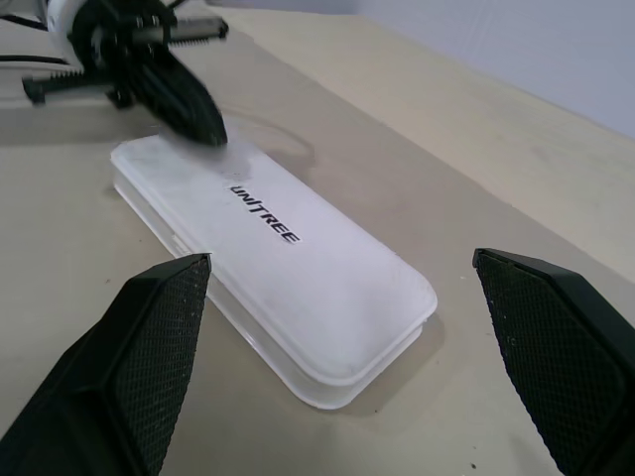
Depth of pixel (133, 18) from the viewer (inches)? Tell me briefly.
About 8.5 in from the camera.
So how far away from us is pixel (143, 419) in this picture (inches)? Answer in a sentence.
I'd estimate 2.5 in.
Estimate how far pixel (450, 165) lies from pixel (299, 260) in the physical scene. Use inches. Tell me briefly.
Roughly 9.7 in in a straight line.
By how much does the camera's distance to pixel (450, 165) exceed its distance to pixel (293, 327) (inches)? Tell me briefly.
Around 8.4 in, I think.
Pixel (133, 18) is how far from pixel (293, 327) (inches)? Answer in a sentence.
My estimate is 7.6 in.
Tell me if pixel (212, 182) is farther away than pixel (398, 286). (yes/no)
yes
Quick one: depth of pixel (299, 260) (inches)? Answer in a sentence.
It's roughly 7.6 in from the lens.
